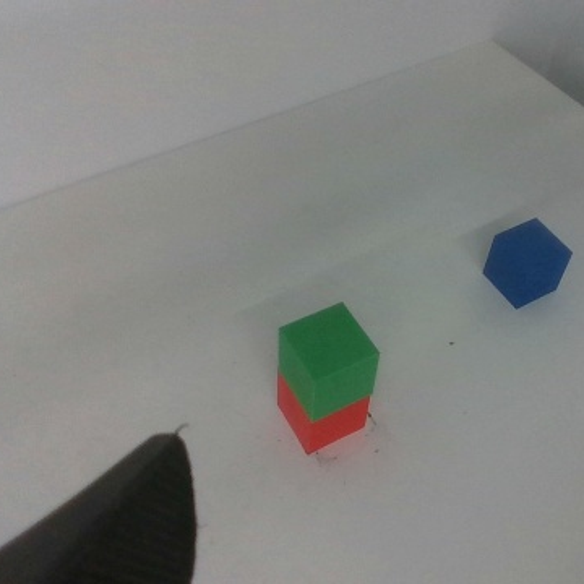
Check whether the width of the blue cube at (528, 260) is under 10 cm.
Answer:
Yes
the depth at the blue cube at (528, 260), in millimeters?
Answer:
Maybe 627 mm.
